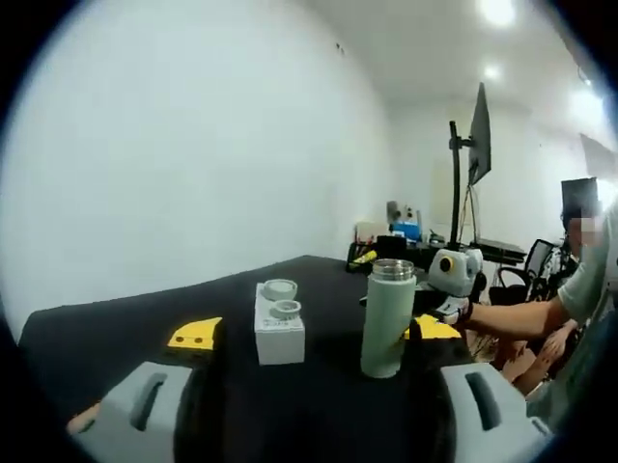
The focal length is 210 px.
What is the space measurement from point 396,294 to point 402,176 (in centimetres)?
242.1

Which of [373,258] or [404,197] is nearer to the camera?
[373,258]

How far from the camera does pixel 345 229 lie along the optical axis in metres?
1.34

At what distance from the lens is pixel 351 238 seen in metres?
1.43

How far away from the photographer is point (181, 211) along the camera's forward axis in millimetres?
482

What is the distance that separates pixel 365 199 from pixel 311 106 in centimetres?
89.0

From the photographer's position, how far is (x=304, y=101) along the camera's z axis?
87.8cm

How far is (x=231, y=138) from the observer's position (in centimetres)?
58.8

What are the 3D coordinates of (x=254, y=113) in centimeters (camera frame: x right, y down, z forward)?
(-22.0, -44.0, 64.9)

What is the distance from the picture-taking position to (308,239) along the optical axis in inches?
39.66

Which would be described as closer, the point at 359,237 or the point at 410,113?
the point at 359,237

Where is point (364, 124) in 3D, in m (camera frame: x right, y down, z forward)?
(0.432, -0.896, 1.516)

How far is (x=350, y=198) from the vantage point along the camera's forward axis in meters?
1.37

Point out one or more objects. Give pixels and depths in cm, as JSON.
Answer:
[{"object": "white box", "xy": [279, 337], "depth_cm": 24.6}]

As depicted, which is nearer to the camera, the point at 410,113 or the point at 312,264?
the point at 312,264

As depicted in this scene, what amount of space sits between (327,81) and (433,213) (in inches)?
73.85

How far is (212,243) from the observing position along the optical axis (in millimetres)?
582

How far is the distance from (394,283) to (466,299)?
158mm
